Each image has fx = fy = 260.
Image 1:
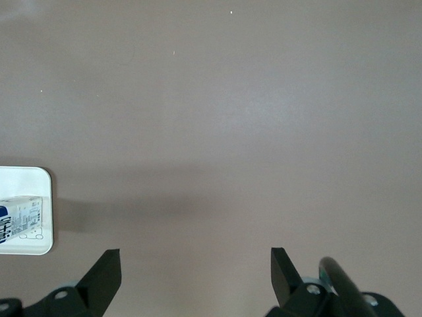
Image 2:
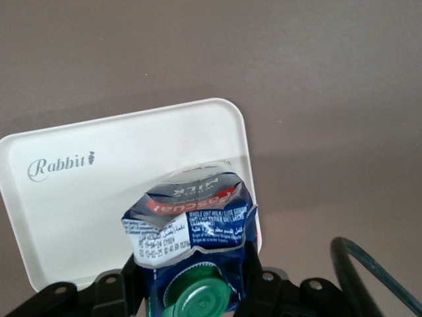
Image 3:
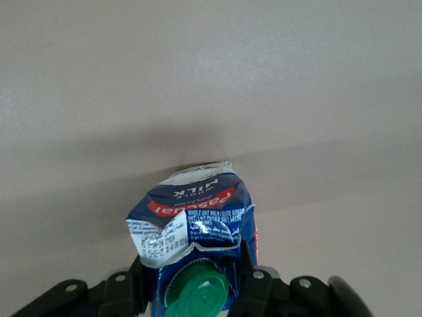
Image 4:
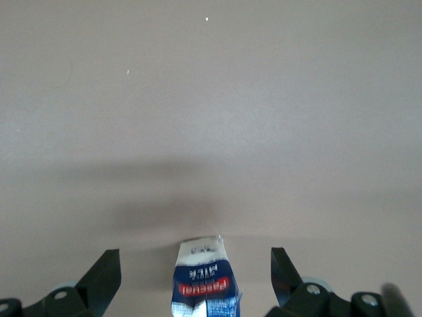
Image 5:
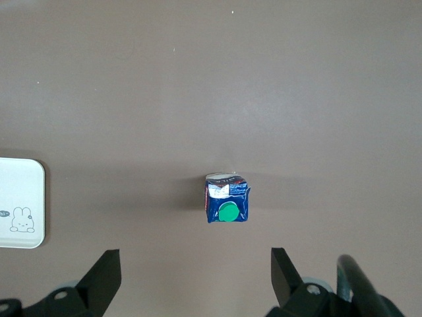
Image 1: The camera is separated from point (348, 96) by 58.1 cm.
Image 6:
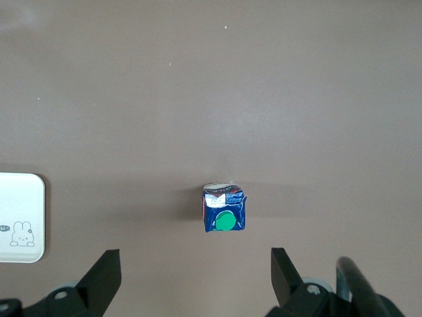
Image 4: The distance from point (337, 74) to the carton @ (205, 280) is 38.5 cm.
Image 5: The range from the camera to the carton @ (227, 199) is 41.2 cm.
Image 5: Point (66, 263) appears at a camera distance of 63.5 cm.
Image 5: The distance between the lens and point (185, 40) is 58.0 cm.
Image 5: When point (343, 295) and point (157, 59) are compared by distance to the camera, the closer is point (343, 295).
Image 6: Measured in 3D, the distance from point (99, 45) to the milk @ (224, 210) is 49.1 cm.
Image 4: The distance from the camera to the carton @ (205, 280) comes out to 28.3 cm.
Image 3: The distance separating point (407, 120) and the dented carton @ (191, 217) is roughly 32.5 cm.
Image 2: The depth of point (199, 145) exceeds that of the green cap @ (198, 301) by 19.6 cm.
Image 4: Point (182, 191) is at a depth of 43.3 cm.
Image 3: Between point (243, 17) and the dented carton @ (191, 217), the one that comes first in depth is the dented carton @ (191, 217).
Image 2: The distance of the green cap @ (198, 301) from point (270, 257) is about 25.5 cm.
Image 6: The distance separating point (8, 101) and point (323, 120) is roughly 75.8 cm.
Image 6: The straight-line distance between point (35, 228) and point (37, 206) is 5.4 cm.
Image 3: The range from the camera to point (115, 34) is 28.2 cm.
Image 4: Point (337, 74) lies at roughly 43.0 cm from the camera.
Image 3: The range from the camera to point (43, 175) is 31.5 cm.
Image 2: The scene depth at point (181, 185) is 17.9 cm.
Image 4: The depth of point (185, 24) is 41.6 cm.
